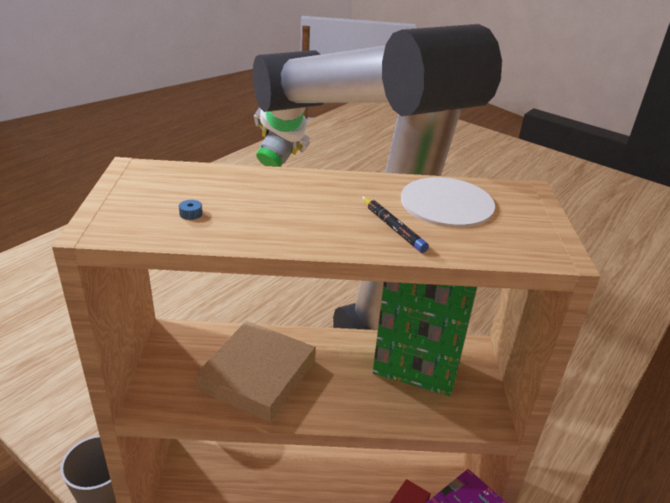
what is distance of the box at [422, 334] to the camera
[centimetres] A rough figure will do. 67
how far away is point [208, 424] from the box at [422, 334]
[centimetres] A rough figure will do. 25
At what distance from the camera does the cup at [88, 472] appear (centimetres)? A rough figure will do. 82
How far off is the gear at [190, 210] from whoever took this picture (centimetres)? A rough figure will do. 56
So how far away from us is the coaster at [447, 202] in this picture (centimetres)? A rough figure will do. 61
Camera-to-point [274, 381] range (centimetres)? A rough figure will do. 68
